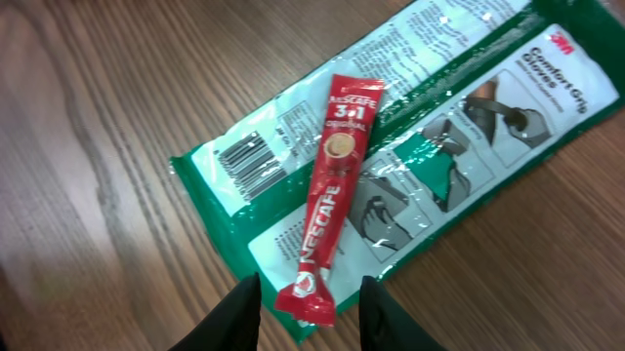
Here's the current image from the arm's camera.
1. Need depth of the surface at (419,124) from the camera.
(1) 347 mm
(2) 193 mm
2
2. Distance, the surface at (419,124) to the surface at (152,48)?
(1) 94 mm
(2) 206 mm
2
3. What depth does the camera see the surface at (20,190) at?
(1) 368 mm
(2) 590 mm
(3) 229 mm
3
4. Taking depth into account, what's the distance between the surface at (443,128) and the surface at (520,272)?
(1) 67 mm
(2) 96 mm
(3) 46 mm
2
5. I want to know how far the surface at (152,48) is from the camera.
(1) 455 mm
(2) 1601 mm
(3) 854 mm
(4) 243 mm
4
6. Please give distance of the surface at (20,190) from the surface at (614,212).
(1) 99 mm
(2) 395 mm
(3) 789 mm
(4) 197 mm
2
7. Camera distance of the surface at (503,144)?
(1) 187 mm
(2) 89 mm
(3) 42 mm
1
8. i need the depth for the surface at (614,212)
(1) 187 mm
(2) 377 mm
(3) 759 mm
1
